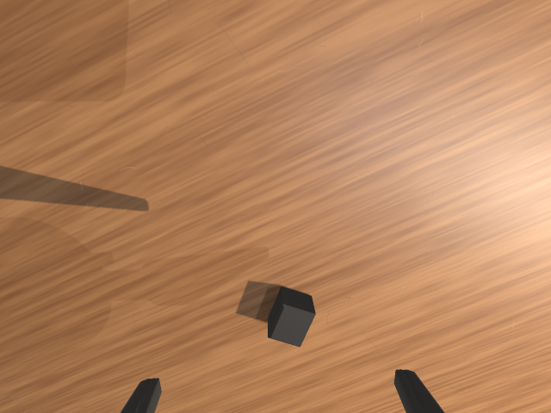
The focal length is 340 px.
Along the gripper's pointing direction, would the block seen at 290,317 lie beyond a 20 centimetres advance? Nope.
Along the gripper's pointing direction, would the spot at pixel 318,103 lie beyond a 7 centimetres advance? Yep.
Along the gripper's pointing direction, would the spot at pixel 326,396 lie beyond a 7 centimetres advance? Yep.
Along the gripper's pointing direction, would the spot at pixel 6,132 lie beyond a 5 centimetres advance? Yep.
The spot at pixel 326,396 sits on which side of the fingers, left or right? Right.
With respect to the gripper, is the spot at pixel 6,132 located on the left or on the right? Left.
